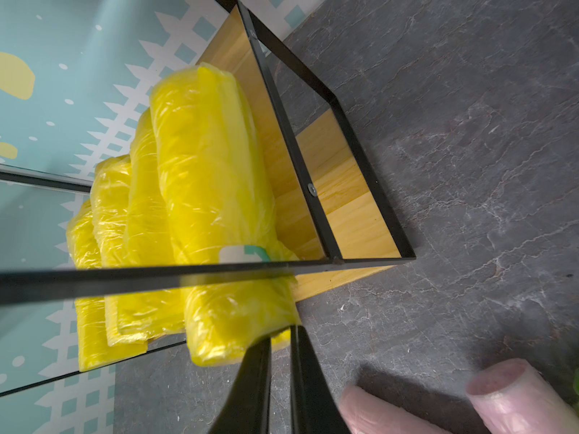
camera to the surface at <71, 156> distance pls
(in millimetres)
The surface at <71, 156> sits about 636mm away.

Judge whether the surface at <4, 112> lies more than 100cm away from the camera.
no

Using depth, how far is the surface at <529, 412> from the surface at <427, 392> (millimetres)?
It comes to 83mm.

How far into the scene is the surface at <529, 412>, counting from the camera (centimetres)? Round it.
Close to 16cm.

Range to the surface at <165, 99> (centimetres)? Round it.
About 13cm.

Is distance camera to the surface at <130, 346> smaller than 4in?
no

